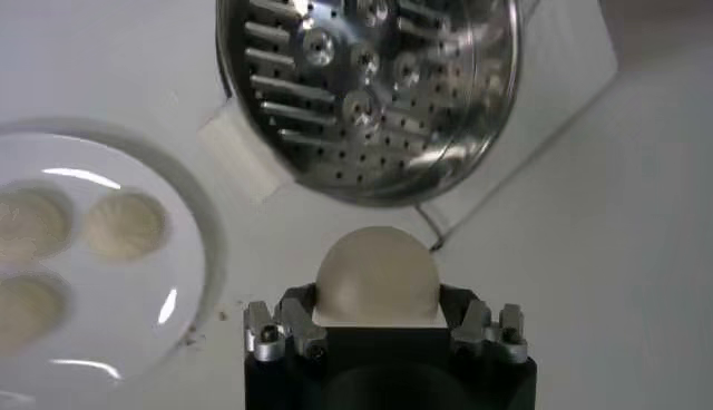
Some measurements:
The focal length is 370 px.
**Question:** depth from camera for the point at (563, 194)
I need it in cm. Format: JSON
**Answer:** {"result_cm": 66.6}

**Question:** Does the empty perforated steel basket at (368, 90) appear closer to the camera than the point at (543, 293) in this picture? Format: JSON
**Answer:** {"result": true}

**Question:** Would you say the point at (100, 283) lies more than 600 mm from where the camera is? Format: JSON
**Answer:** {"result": false}

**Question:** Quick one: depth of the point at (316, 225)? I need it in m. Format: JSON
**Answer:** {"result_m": 0.560}

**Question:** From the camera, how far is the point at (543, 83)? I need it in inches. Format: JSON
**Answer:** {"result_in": 26.1}

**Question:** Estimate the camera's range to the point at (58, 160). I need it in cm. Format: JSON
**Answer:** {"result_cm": 41.9}

